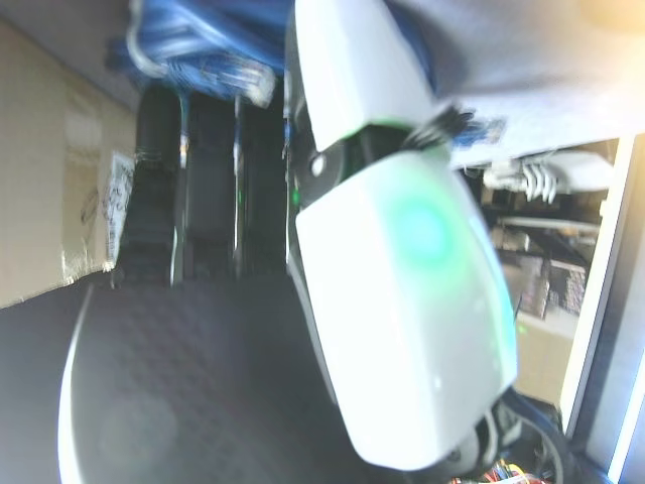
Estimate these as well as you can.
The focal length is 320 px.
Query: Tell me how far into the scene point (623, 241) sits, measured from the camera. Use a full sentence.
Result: Point (623, 241) has a depth from the camera of 339mm.
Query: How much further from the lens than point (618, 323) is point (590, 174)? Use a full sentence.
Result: The distance from the camera to point (590, 174) exceeds that to point (618, 323) by 486mm.
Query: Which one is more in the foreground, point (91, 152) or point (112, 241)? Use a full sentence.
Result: In this photo, of point (91, 152) and point (112, 241), the one closer to the camera is point (91, 152).
